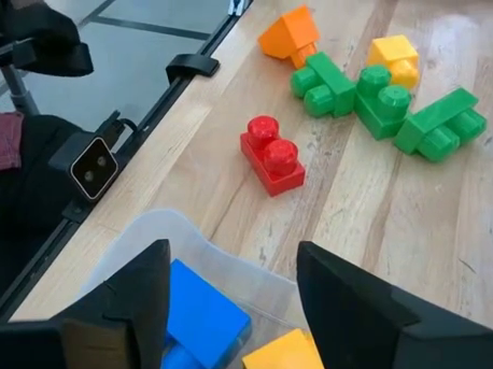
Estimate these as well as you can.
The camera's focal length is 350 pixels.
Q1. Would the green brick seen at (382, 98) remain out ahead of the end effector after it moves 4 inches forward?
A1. Yes.

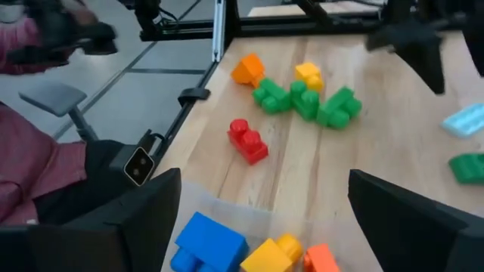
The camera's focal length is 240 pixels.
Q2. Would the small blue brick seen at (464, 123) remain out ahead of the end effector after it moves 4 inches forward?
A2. Yes.

